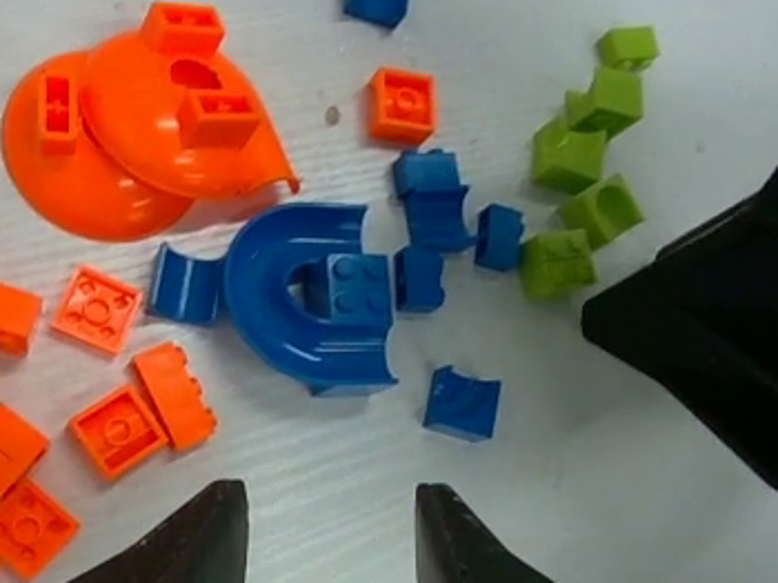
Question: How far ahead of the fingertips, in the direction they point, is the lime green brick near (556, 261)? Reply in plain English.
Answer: Along the tool axis, the lime green brick near (556, 261) sits beyond the tool tip by 9.6 cm.

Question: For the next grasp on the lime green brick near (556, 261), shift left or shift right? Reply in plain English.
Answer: With respect to the fingers, the lime green brick near (556, 261) is located on the right.

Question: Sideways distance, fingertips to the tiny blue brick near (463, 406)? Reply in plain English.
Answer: The sideways correction needed to align the end effector with the tiny blue brick near (463, 406) is 2.9 cm to the right.

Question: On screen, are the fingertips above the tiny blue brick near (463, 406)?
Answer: No.

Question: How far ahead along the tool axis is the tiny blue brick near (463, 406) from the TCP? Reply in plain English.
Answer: The forward distance from the fingertips along the tool axis to the tiny blue brick near (463, 406) is 6.0 cm.

